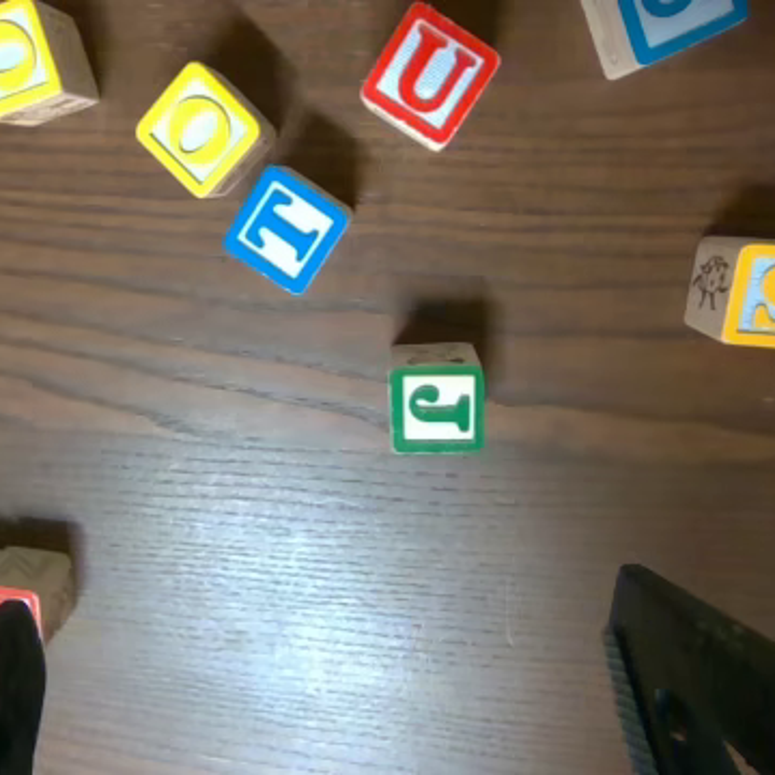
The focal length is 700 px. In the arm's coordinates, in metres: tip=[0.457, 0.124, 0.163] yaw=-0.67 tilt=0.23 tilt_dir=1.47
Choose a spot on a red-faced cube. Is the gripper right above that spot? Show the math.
Red-faced cube: at (433, 67)
Where the gripper would land: (363, 374)
Offset right in the image: about 0.021 m
Offset up in the image: about 0.098 m
Image right, in the arm's axes = (cos(yaw), sin(yaw)) = (cos(-0.67), sin(-0.67)) = (0.784, -0.621)
Image up, in the arm's axes = (-sin(yaw), cos(yaw)) = (0.621, 0.784)
Move = offset right * image right + offset up * image up = 0.021 * (0.784, -0.621) + 0.098 * (0.621, 0.784) = (0.077, 0.064) m
New position = tip + move = (0.457, 0.124) + (0.077, 0.064) = (0.534, 0.188) m
Length of the move = sqrt(0.077^2 + 0.064^2) = 0.100 m
Lined up (within 0.02 m)? 0.100 >= 0.02, so no
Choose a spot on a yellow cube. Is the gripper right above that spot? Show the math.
Yellow cube: at (18, 41)
Where the gripper would land: (363, 374)
Offset right in the image: about -0.106 m
Offset up in the image: about 0.109 m
Image right, in the arm's axes = (cos(yaw), sin(yaw)) = (cos(-0.67), sin(-0.67)) = (0.784, -0.621)
Image up, in the arm's axes = (-sin(yaw), cos(yaw)) = (0.621, 0.784)
Move = offset right * image right + offset up * image up = -0.106 * (0.784, -0.621) + 0.109 * (0.621, 0.784) = (-0.015, 0.151) m
New position = tip + move = (0.457, 0.124) + (-0.015, 0.151) = (0.442, 0.275) m
Length of the move = sqrt((-0.015)^2 + 0.151^2) = 0.152 m
Lined up (within 0.02 m)? 0.152 >= 0.02, so no
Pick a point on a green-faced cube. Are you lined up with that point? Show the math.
Green-faced cube: at (433, 369)
Where the gripper would land: (363, 374)
Offset right in the image: about 0.024 m
Offset up in the image: about 0.009 m
Image right, in the arm's axes = (cos(yaw), sin(yaw)) = (cos(-0.67), sin(-0.67)) = (0.784, -0.621)
Image up, in the arm's axes = (-sin(yaw), cos(yaw)) = (0.621, 0.784)
Move = offset right * image right + offset up * image up = 0.024 * (0.784, -0.621) + 0.009 * (0.621, 0.784) = (0.024, -0.008) m
New position = tip + move = (0.457, 0.124) + (0.024, -0.008) = (0.481, 0.116) m
Length of the move = sqrt(0.024^2 + (-0.008)^2) = 0.025 m
Lined up (within 0.02 m)? 0.025 >= 0.02, so no
